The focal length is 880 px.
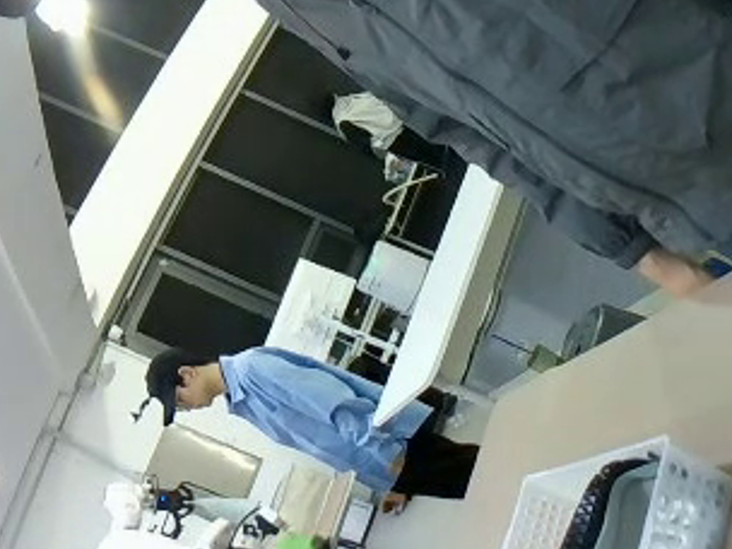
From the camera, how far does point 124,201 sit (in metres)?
5.466

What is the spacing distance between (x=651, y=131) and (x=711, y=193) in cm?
9.5

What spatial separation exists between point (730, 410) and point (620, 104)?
0.314m

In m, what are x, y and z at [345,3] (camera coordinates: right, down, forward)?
(-0.024, -0.256, 0.808)

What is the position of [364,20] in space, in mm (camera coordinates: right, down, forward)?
(-5, -238, 803)

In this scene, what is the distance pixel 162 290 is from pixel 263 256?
72.3 centimetres

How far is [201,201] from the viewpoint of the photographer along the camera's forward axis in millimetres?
5541

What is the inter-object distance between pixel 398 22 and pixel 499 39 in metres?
0.102

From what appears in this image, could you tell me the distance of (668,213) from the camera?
0.815 m

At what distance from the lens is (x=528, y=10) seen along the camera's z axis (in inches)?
27.02

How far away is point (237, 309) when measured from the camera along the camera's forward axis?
5.612 meters

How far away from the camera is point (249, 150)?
5.474 meters

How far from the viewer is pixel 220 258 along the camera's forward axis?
18.262ft

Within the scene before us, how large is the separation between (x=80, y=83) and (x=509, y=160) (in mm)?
4699

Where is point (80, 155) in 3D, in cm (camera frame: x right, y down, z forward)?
(-178.1, -73.4, 524.5)

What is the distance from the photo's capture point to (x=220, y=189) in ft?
18.106

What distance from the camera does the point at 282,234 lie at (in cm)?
550.4
